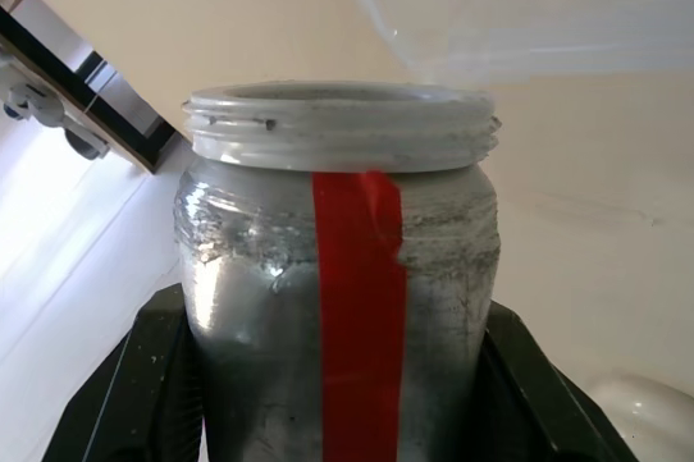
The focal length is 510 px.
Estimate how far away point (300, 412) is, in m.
0.066
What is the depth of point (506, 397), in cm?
6.5
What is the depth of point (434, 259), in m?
0.060
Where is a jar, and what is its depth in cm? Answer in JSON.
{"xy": [265, 138], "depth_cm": 6.1}
